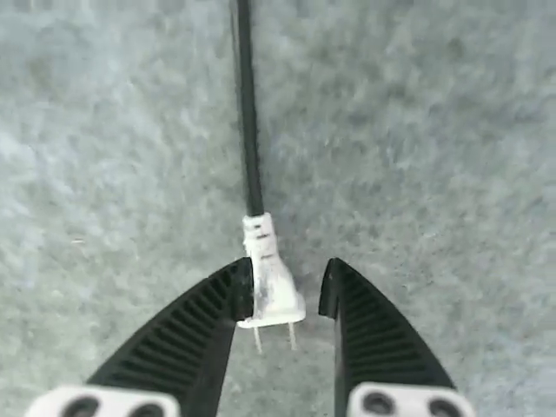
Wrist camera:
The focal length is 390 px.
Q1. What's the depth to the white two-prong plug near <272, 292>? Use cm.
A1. 13.3

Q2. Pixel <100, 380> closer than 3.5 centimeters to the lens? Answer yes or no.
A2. No

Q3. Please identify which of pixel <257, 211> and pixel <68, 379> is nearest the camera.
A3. pixel <257, 211>

